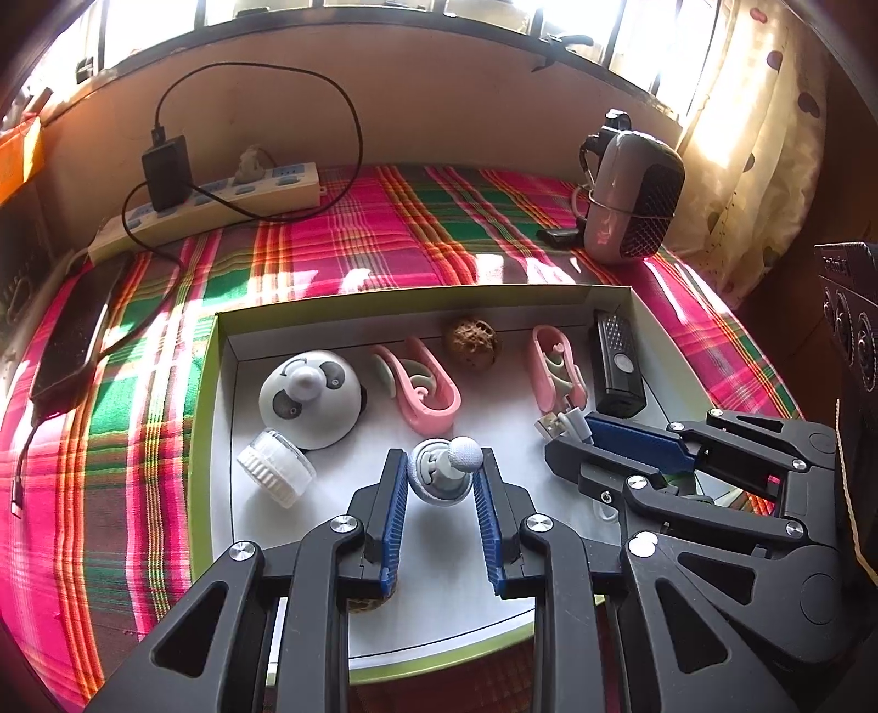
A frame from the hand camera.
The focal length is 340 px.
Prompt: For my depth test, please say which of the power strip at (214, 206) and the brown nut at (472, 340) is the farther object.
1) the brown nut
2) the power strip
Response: 2

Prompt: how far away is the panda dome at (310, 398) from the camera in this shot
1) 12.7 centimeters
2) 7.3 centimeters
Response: 1

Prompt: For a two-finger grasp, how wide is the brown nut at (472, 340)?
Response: 2.5 centimeters

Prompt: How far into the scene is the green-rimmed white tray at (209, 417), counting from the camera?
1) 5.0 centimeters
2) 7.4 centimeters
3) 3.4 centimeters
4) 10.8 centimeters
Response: 4

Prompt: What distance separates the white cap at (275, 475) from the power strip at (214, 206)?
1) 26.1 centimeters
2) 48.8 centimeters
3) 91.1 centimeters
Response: 1

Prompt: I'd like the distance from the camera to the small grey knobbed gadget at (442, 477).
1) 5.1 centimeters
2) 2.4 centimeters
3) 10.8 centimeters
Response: 3

